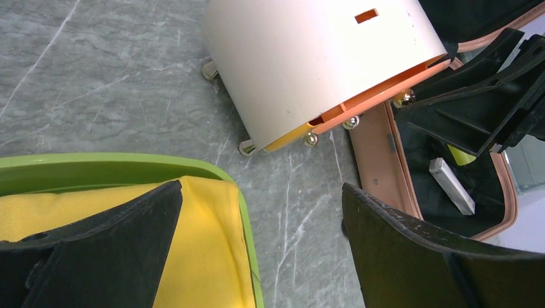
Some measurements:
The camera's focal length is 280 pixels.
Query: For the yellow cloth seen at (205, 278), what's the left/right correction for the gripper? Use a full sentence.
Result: The lateral move that lines the hand up with the yellow cloth is 56 mm left.
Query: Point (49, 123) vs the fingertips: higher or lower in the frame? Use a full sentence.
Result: In the frame, point (49, 123) appears higher than the fingertips.
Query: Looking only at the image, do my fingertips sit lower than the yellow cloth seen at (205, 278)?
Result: No.
